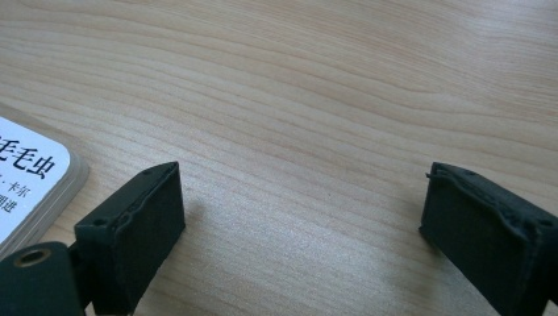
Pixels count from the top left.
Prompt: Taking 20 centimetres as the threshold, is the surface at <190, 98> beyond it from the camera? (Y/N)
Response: N

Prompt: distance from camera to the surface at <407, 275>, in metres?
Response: around 0.091 metres

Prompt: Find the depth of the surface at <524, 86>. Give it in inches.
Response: around 5.0 inches

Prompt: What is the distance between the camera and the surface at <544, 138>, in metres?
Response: around 0.114 metres

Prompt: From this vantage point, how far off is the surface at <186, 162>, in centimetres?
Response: around 11.0 centimetres

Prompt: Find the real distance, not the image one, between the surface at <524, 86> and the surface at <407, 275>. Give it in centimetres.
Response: around 10.5 centimetres

